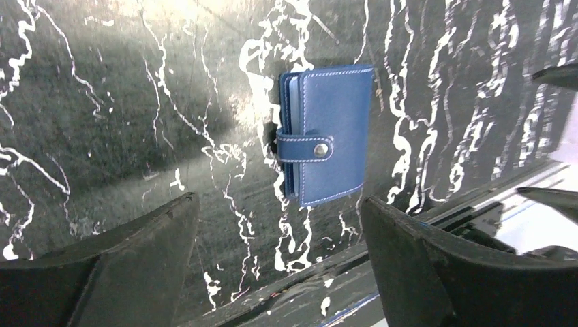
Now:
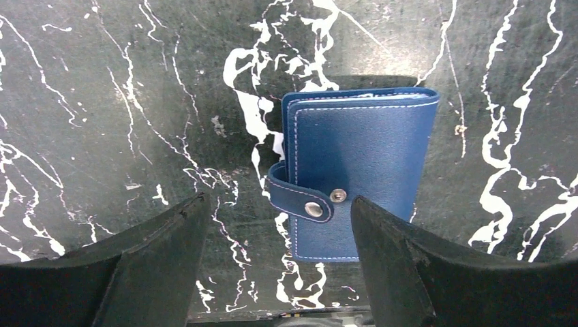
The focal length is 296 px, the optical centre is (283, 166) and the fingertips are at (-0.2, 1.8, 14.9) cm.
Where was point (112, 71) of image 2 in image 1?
[147, 61]
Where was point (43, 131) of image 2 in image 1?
[59, 127]
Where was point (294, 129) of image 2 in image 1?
[303, 92]
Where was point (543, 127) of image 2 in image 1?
[414, 87]
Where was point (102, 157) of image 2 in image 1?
[123, 148]
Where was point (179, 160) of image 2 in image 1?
[199, 140]
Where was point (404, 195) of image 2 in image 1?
[361, 140]
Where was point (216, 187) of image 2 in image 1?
[228, 163]
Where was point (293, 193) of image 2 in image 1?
[303, 142]
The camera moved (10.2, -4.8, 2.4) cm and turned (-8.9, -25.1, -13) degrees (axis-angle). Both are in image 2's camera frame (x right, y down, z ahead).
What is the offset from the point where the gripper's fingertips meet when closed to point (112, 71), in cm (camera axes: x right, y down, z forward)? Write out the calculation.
Match in image 1: (147, 61)
Lens distortion: small
Without the rotation = (147, 61) rotated by (8.9, 25.1, 13) degrees = (311, 3)
Parallax in x = 311 − 112 = 199 px
Pixels from centre = 311 − 283 = 28 px
Depth = (focal length × move right − pixels from centre × move ahead) / parallax = (296 × 10.2 − 28 × 2.4) / 199 = (3019.2 − 67.2) / 199 = 2952 / 199 = 14.8 cm
Right of the camera ≈ -8.7 cm
Down from the camera ≈ -4.8 cm
From the fingertips = (right, down, depth) − fingertips = (-8.7, -4.8, 14.8) − (-0.2, 1.8, 14.9) = (-8.5, -6.6, -0.1) cm
If I closed now, would that point be between the fingertips? no
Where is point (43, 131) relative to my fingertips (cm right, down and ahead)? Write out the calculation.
Match in image 1: (59, 127)
Lens distortion: small
Without the rotation = (59, 127) rotated by (8.9, 25.1, 13) degrees = (231, 61)
Parallax in x = 231 − 43 = 188 px
Pixels from centre = 231 − 283 = -52 px
Depth = (focal length × move right − pixels from centre × move ahead) / parallax = (296 × 10.2 − (-52) × 2.4) / 188 = (3019.2 − (-124.8)) / 188 = 3144 / 188 = 16.7 cm
Right of the camera ≈ -13.8 cm
Down from the camera ≈ -2.0 cm
From the fingertips = (right, down, depth) − fingertips = (-13.8, -2.0, 16.7) − (-0.2, 1.8, 14.9) = (-13.6, -3.8, 1.8) cm
If I closed now, would that point be between the fingertips? no
